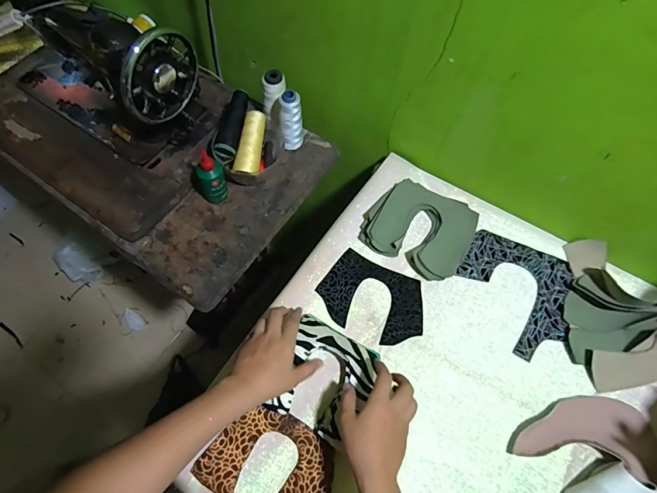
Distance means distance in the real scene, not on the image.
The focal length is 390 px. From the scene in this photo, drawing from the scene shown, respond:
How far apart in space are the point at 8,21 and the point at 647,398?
1091 mm

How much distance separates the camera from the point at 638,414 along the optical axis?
0.556 meters

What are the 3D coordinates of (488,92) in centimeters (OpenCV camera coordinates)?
(20.9, -20.4, 54.6)

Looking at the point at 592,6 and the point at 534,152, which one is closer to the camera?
the point at 592,6

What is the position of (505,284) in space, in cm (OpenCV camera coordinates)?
(26.5, 5.7, 63.0)

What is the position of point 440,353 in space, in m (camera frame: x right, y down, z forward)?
(0.154, 0.152, 0.576)

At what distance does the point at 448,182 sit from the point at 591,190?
7.86 inches

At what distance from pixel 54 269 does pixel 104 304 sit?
9.36 inches

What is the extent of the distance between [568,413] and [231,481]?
1.430 feet

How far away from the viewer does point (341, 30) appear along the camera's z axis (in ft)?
1.953

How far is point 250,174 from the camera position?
25.13 inches

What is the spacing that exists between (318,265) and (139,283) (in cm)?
94.4

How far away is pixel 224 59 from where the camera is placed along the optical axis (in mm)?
768

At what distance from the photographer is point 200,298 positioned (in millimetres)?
592

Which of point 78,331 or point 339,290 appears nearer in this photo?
point 339,290

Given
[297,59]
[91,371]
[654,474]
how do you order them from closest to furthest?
[654,474], [297,59], [91,371]

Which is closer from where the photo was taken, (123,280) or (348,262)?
(348,262)

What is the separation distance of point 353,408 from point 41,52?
2.974ft

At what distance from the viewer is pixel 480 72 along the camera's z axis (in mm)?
532

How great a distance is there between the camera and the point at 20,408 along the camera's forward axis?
1.112m

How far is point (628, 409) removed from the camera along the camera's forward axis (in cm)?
55.7

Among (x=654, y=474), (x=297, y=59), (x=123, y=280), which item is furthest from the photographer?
(x=123, y=280)

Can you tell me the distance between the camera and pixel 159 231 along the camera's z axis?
634 mm
